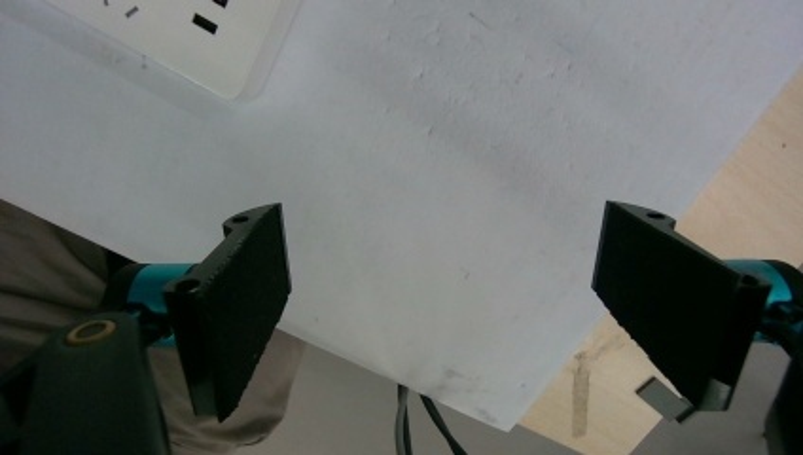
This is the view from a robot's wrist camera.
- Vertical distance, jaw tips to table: 15.2 cm
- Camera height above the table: 25.7 cm
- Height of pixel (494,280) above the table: 0.0 cm
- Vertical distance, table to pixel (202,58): 2.9 cm
